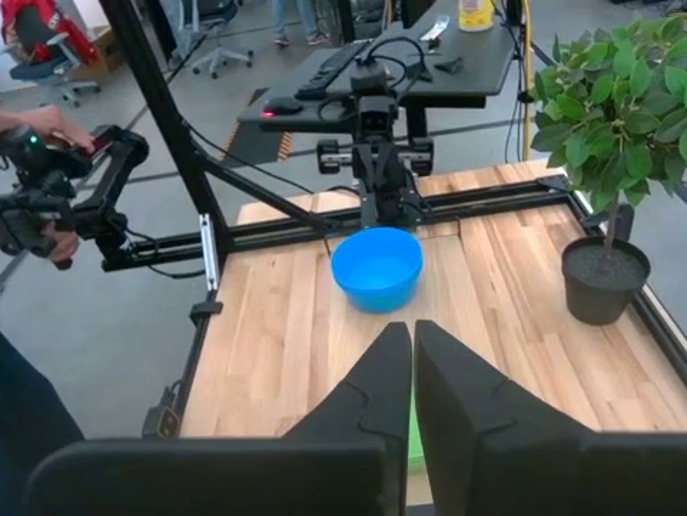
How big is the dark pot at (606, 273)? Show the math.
Real size ≈ 11.0 cm
Opposite edges: (606, 250), (606, 323)
Size in the image = 323 − 250 = 73 px
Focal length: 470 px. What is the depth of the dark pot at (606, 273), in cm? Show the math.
Depth = focal length × real size ÷ size in the image = 470 × 11.0 ÷ 73 = 70.8 cm
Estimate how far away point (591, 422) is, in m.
0.608
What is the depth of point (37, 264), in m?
2.560
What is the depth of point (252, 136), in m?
3.295
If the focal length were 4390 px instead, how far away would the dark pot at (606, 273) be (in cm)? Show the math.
Depth = focal length × real size ÷ size in the image = 4390 × 11.0 ÷ 73 = 661.5 cm
